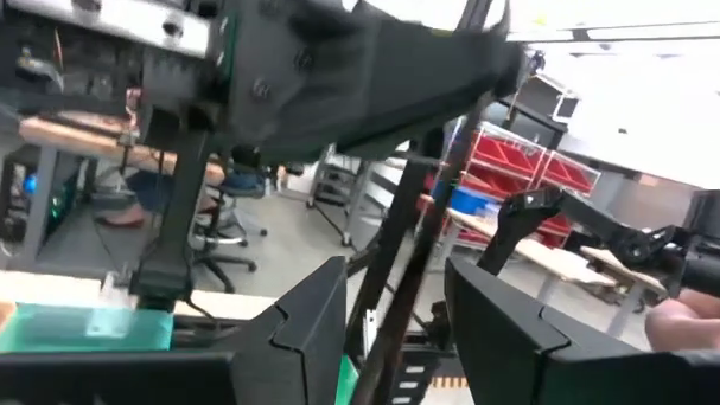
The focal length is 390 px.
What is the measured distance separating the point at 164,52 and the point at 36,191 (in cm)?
210.2

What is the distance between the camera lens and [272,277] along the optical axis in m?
2.806

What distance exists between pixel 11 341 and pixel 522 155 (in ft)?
16.421

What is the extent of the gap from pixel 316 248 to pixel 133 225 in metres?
1.637

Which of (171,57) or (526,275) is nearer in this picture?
(171,57)

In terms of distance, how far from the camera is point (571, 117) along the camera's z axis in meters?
4.591

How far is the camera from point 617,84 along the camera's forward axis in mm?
4344

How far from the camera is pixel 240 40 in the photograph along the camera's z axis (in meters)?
0.115

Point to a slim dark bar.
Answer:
(407, 263)

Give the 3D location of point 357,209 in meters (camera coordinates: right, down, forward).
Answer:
(-0.028, 0.075, 4.412)

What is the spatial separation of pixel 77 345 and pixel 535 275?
4139mm

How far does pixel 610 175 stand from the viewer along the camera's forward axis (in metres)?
4.533

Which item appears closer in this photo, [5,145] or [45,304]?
[45,304]

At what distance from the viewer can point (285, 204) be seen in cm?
470.1

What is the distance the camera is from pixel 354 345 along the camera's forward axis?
74.3cm

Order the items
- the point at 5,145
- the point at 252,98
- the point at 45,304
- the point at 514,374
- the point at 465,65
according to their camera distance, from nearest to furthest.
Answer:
the point at 514,374
the point at 465,65
the point at 252,98
the point at 45,304
the point at 5,145

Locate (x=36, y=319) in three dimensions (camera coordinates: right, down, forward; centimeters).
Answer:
(-45.2, 16.3, 53.0)

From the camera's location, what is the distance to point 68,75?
0.109 meters
